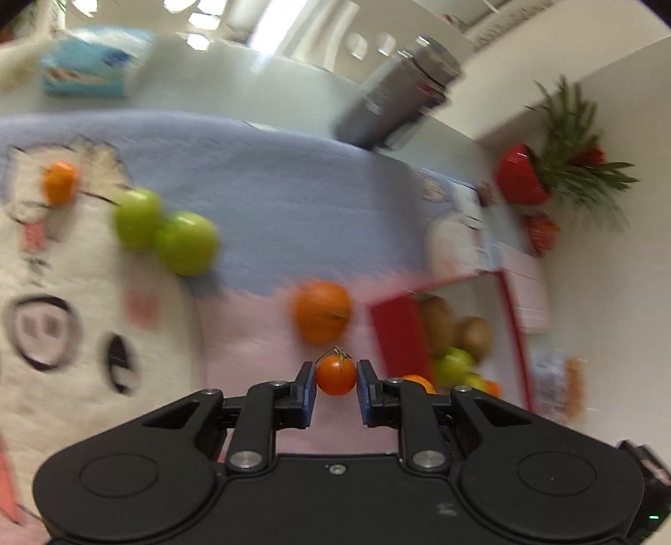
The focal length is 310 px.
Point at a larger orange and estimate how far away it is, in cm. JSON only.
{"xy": [322, 311], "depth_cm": 25.6}
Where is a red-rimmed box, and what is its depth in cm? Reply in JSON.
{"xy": [392, 331], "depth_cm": 30.2}
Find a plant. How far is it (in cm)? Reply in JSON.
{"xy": [574, 150], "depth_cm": 46.7}
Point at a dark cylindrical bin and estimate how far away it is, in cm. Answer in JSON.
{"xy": [399, 90], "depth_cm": 30.5}
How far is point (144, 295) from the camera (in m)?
0.220
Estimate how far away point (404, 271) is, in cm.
37.9
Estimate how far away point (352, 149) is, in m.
0.365
